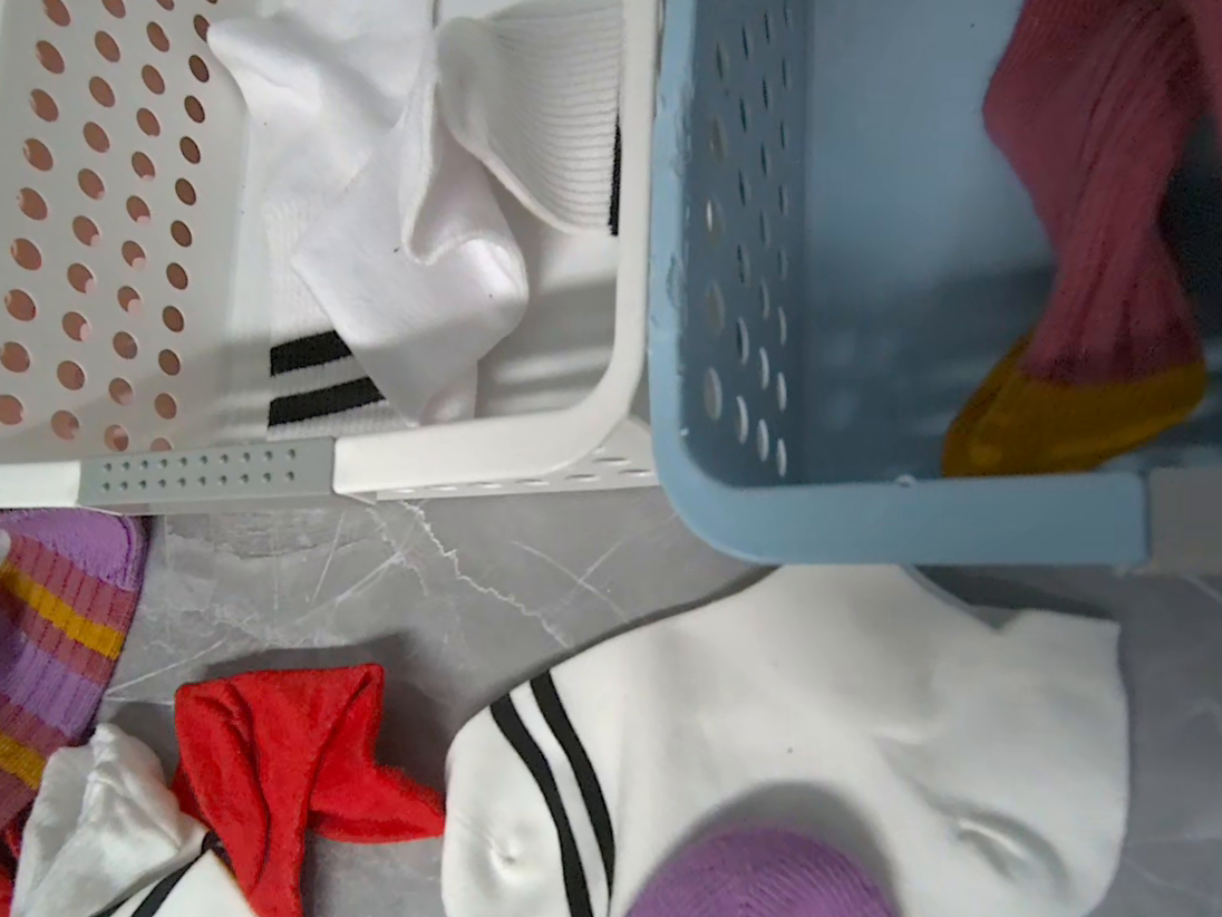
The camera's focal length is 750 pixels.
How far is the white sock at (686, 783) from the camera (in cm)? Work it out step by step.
Physical size ≈ 16.5 cm
Opposite edges: (447, 819), (1125, 720)
Size in the image = √((1125 - 447)² + (819 - 720)²) = 685 px
Distance from the camera = focal length × physical size / size in the image = 750 × 16.5 / 685 = 18.1 cm
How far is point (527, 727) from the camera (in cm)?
21.2
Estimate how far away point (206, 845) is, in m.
0.251
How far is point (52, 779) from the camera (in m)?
0.273
